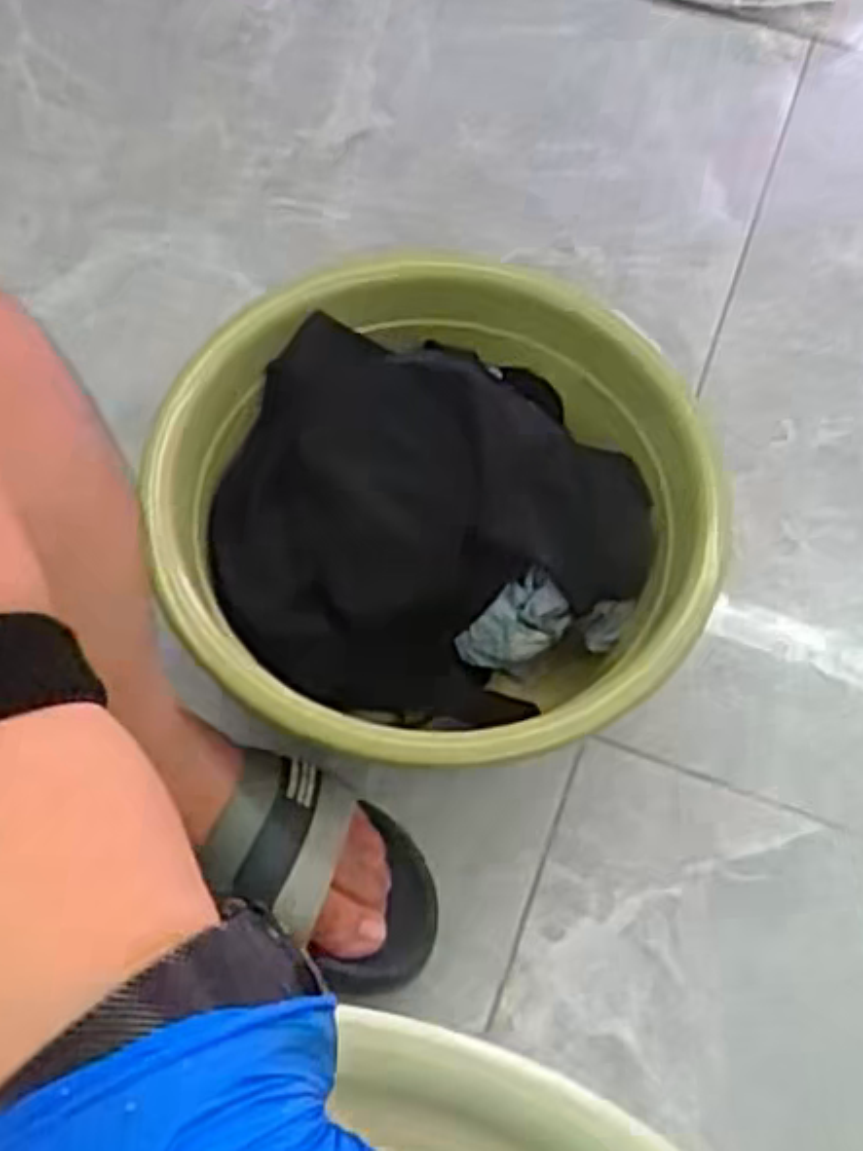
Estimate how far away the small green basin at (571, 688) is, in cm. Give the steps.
Endpoints: (141, 512), (729, 512)
Actual size ≈ 41.2 cm
Apparent size = 729 − 141 = 588 px
Focal length ≈ 1170 px
Distance = focal length × actual size ÷ apparent size = 1170 × 41.2 ÷ 588 = 82.0 cm
